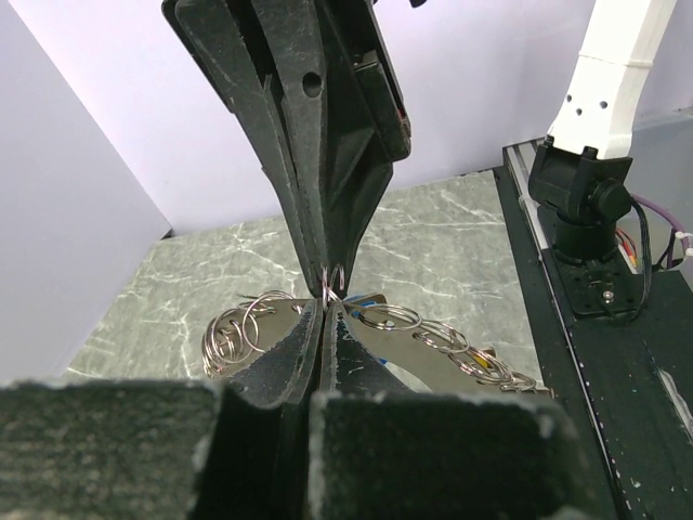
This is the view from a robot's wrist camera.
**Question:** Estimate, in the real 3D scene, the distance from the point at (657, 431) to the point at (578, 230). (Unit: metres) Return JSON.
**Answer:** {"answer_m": 0.208}

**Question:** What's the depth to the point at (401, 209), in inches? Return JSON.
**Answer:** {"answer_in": 28.0}

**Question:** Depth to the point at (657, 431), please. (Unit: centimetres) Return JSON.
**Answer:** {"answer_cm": 35.2}

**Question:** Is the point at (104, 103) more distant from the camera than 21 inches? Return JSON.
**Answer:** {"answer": true}

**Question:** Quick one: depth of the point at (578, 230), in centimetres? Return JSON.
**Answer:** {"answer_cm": 46.1}

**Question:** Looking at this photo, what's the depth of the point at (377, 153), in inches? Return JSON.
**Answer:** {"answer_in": 7.7}

